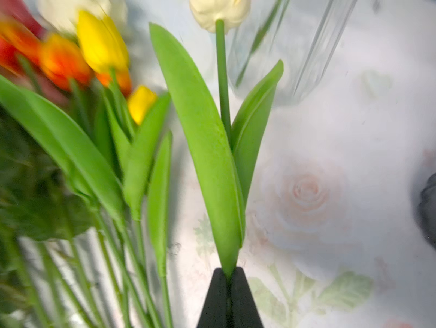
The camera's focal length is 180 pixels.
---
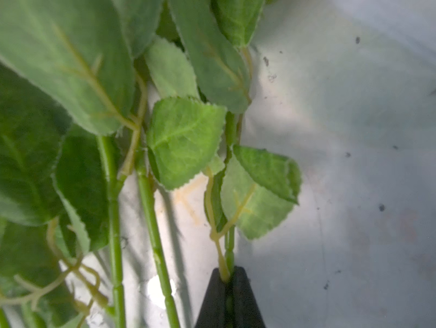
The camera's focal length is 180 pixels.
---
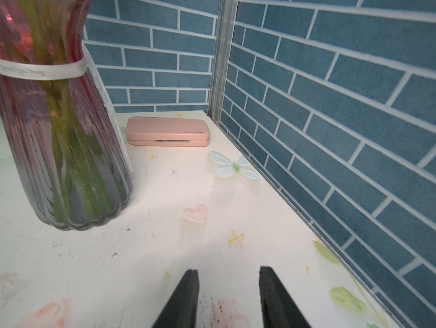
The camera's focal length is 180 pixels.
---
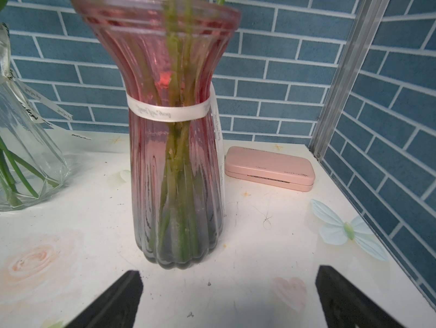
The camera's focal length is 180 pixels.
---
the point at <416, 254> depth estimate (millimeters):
264
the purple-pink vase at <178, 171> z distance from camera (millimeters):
151
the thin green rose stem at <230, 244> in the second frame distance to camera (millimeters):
93
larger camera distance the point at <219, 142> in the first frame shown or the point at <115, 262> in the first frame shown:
point at <115, 262> in the first frame shown
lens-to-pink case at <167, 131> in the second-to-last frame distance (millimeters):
389
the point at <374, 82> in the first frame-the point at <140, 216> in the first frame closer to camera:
point at <140, 216> in the first frame
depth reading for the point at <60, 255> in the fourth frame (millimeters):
218
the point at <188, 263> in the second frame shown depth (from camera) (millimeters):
98
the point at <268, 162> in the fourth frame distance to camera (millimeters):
355
